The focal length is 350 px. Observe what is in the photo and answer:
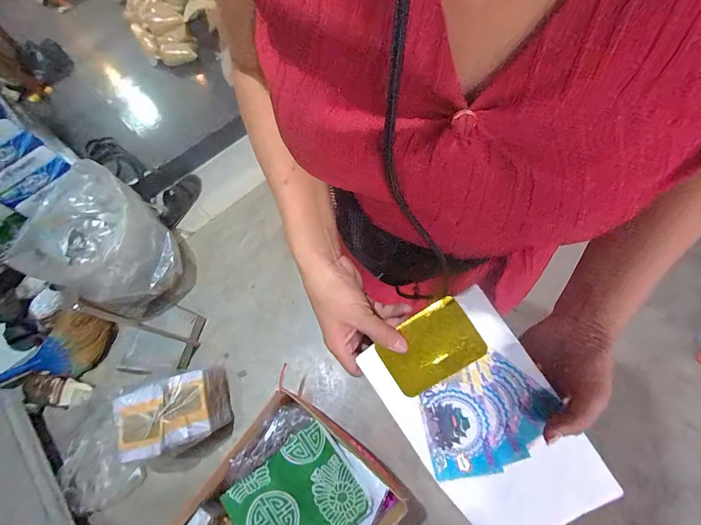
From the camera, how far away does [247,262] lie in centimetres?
140.7

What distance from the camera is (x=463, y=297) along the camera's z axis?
13.16 inches

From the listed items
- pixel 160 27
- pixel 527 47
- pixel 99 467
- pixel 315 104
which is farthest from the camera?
pixel 160 27

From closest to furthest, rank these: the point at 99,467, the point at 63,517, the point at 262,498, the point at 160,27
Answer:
the point at 262,498 → the point at 63,517 → the point at 99,467 → the point at 160,27

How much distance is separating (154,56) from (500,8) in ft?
6.754

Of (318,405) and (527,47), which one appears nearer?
(527,47)

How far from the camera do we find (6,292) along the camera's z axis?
137.3 cm

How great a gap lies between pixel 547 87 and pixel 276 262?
132.5 centimetres

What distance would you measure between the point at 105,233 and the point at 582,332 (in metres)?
1.368

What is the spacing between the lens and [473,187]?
19.3 cm

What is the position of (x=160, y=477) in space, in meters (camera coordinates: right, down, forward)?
(-0.614, 0.696, 1.117)

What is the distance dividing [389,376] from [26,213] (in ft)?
4.921

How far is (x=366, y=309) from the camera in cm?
33.0

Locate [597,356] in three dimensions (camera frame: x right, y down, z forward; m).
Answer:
(0.220, 0.084, 0.309)

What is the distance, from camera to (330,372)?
1188mm

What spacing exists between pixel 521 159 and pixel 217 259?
54.99 inches

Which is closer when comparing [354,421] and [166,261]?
[354,421]

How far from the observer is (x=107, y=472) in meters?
1.104

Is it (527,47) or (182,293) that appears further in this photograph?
(182,293)

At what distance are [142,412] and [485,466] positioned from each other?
3.271ft

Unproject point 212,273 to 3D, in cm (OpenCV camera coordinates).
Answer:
(-55.6, 4.3, 139.1)

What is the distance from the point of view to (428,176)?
0.200 meters

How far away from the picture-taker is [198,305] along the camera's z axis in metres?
1.327
